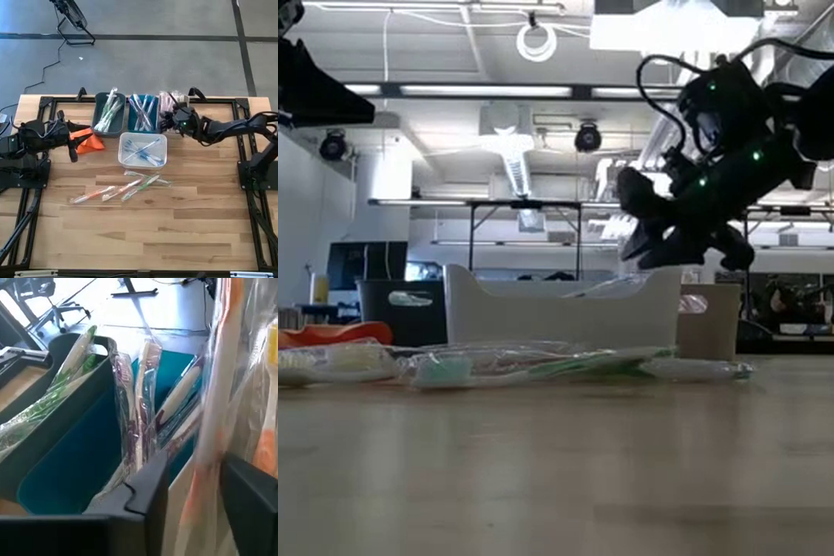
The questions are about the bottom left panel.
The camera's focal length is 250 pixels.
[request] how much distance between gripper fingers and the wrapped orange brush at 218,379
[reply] 3.6cm
